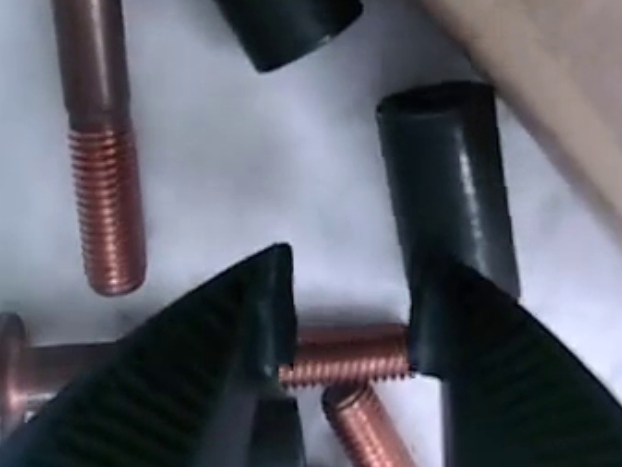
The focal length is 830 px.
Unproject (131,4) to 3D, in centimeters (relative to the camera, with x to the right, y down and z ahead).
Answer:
(-2.7, -3.4, 12.2)

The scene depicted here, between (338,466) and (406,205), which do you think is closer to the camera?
(406,205)

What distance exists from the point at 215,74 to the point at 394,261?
0.042 meters

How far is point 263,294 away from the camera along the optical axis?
0.117 meters

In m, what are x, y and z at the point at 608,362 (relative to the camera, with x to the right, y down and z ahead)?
(0.052, 0.023, 0.148)

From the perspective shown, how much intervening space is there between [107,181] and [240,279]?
0.024 meters

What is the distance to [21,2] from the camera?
12.1 centimetres

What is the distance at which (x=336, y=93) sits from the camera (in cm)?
12.8

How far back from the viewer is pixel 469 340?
0.106m

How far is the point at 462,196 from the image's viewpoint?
12.1 cm

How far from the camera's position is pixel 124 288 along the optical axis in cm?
13.0

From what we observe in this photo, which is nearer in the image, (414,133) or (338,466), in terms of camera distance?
(414,133)

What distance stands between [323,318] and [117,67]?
0.174 feet

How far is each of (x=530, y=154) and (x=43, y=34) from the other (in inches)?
3.07

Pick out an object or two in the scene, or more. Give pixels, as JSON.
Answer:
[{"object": "copper bolt", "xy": [61, 366]}]

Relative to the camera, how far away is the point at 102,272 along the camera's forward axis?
0.421 ft

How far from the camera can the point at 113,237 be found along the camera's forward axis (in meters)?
0.126
